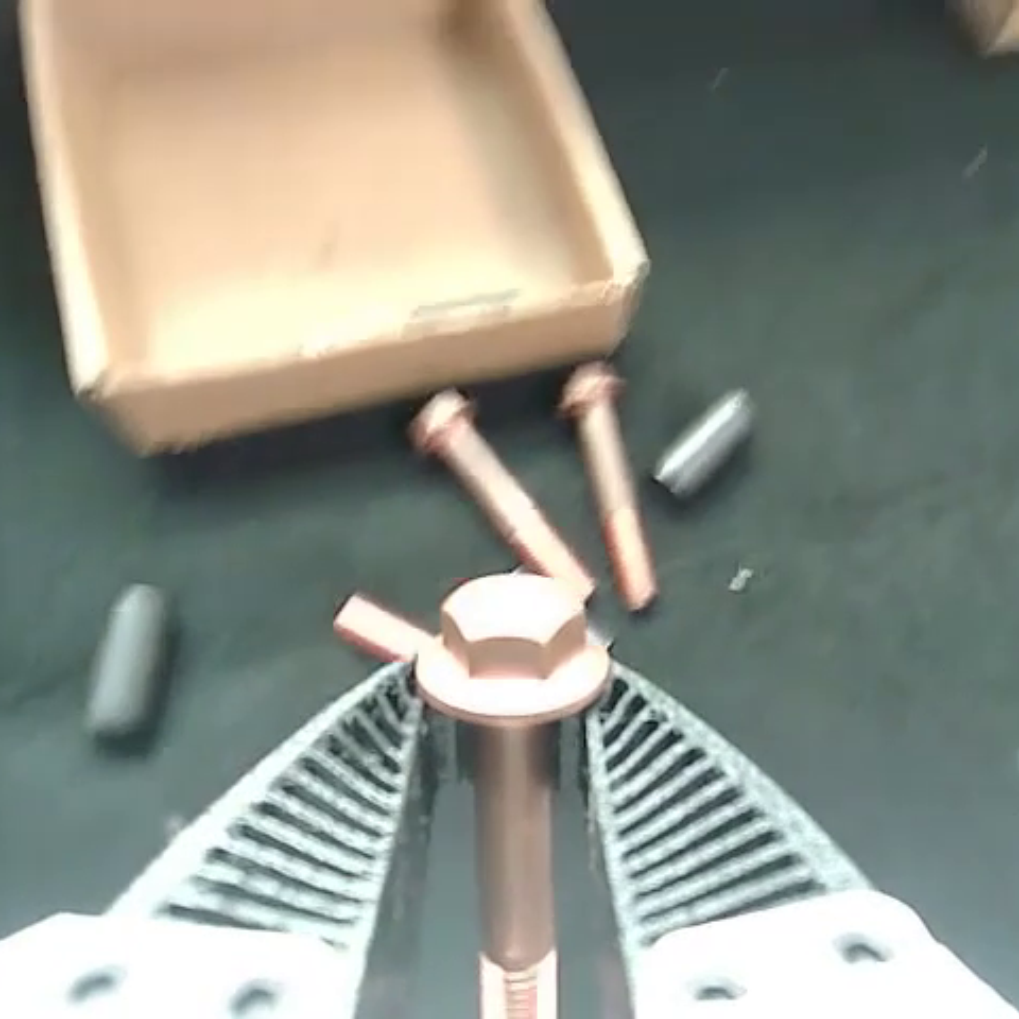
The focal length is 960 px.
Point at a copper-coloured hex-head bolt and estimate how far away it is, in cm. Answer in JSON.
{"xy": [442, 429], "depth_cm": 28.4}
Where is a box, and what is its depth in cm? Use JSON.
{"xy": [319, 206], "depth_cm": 31.0}
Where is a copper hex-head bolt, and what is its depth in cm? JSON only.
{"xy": [512, 667], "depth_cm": 11.3}
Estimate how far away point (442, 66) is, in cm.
34.1
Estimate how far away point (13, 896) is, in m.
0.234
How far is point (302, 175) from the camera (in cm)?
31.4
